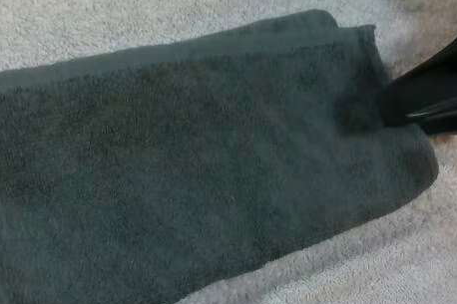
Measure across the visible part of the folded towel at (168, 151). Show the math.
True size: about 14.0 cm
Edges: (130, 49), (217, 280)
Size in the image = sqrt((217 - 130)^2 + (280 - 49)^2) = 247 px
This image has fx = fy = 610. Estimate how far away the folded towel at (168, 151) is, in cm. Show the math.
Depth = focal length * true size / size in the image = 610 * 14.0 / 247 = 34.6 cm
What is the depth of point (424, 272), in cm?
39.7
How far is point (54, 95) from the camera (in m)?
0.317
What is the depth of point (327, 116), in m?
0.393
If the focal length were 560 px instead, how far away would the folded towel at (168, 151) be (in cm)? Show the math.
Depth = focal length * true size / size in the image = 560 * 14.0 / 247 = 31.7 cm
